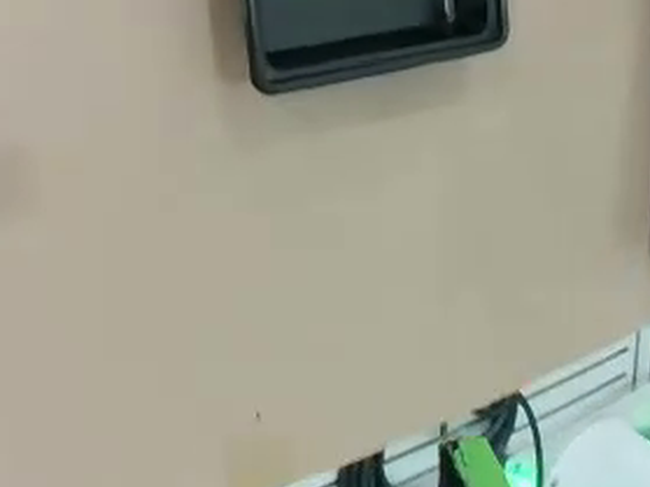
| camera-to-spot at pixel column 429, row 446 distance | 700 millimetres |
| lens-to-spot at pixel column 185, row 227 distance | 374 millimetres |
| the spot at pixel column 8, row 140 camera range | 322 millimetres |
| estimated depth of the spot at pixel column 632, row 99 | 508 millimetres |
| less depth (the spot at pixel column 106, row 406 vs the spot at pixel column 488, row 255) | The spot at pixel column 106, row 406 |
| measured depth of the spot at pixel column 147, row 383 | 386 millimetres |
